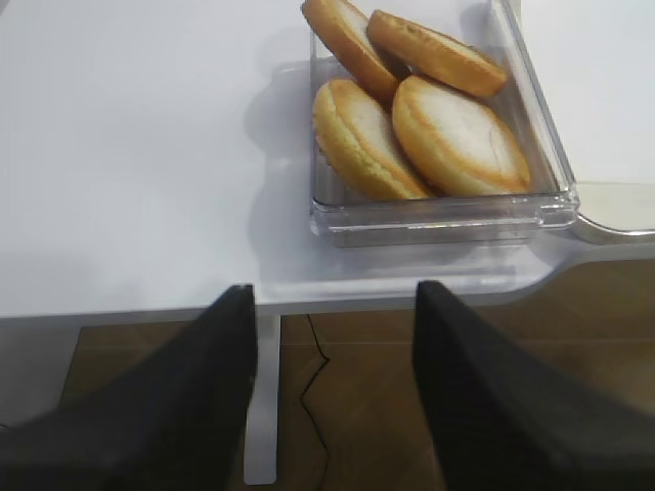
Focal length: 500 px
### What's the z-distance of the spot at <81, 196> from the camera (centimeters)? Tell me briefly.
I'd estimate 33.5 cm.

### Which would the camera see as farther away: the spot at <628, 90> or the spot at <151, 285>? Tell me briefly.
The spot at <628, 90> is further.

### How far back from the lens is the spot at <443, 234> (centimeters)? Tell me briefly.
The spot at <443, 234> sits about 27.0 cm away.

### If I'm looking through this camera, how far away is the spot at <467, 182> (centimeters)? Tell me briefly.
Its depth is about 25.3 cm.

### How far into the scene is the spot at <131, 423>, counting from the camera (centimeters)? Tell me briefly.
Its depth is about 6.2 cm.

